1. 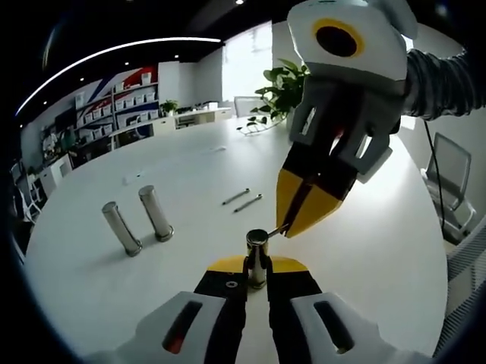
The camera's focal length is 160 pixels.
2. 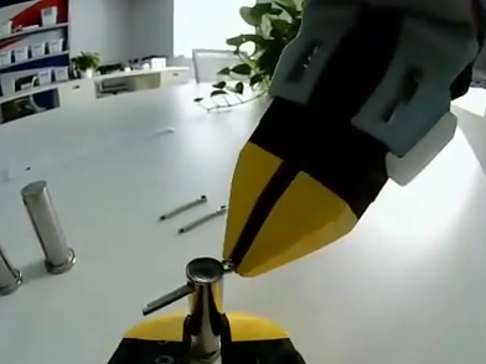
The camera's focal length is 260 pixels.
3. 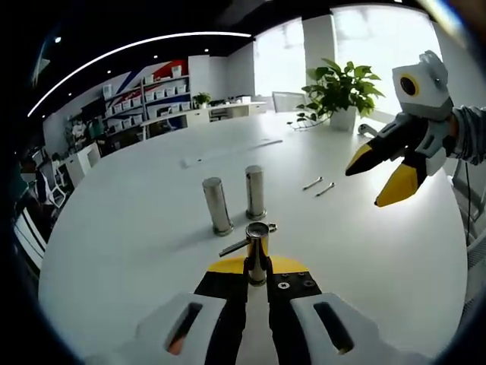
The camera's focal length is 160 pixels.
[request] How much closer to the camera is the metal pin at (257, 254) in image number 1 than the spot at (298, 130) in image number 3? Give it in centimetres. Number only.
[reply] 50.9
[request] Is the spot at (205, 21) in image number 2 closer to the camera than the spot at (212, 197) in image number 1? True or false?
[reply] False
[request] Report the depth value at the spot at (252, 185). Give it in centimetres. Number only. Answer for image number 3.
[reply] 17.5
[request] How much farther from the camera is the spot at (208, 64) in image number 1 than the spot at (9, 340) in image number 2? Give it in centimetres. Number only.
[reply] 360.5
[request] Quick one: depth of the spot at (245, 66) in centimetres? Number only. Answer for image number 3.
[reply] 367.9
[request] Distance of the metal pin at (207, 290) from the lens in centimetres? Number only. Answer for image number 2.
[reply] 8.7
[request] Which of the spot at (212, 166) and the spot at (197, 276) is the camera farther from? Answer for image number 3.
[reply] spot at (212, 166)
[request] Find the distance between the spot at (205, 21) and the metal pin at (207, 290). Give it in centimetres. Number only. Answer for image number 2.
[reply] 394.7
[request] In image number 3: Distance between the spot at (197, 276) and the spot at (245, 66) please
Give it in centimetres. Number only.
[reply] 499.7
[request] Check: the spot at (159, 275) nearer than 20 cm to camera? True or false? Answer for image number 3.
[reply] True
